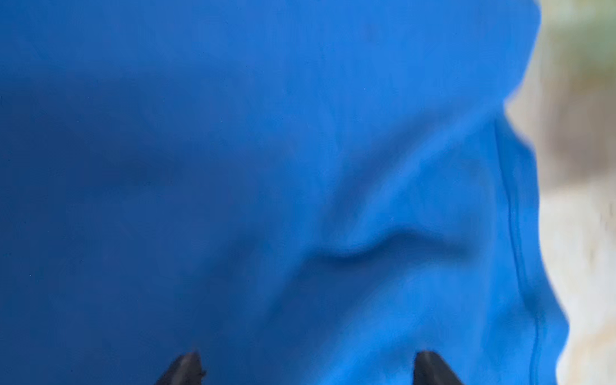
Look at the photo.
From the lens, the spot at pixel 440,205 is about 0.177 m away.
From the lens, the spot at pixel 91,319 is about 0.129 m away.
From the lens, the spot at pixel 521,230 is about 0.198 m away.
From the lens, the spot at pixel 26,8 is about 0.124 m away.
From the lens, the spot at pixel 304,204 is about 0.152 m away.
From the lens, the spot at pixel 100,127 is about 0.131 m away.
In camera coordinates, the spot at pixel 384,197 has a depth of 0.163 m.
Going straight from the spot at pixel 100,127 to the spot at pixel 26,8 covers 0.045 m.
